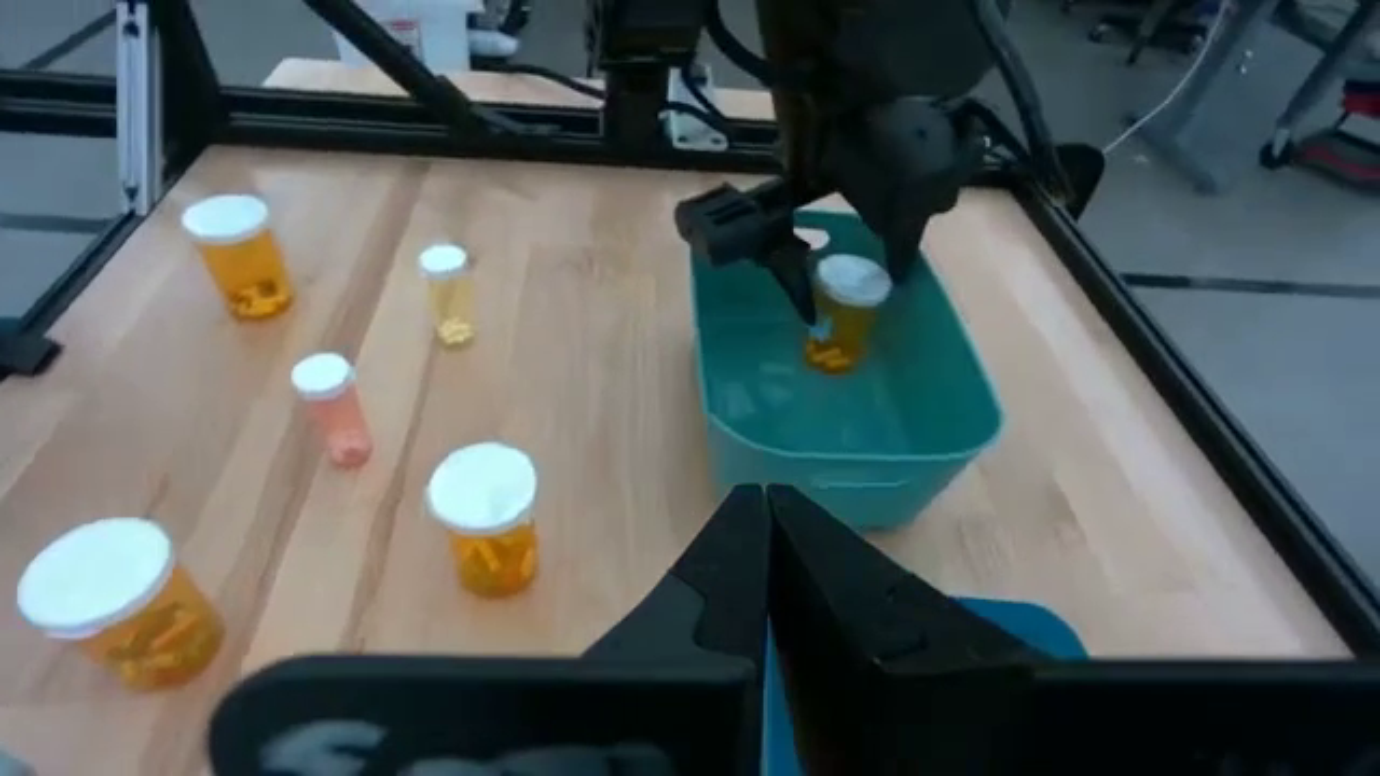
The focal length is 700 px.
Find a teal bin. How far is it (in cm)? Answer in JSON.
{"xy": [865, 434], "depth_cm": 42.1}
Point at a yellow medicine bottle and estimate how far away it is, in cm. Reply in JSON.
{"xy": [481, 488], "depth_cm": 29.1}
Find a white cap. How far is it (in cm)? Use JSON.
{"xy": [98, 572], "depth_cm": 24.9}
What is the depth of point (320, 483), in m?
0.36
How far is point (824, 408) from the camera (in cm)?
43.5
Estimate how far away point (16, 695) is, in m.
0.28
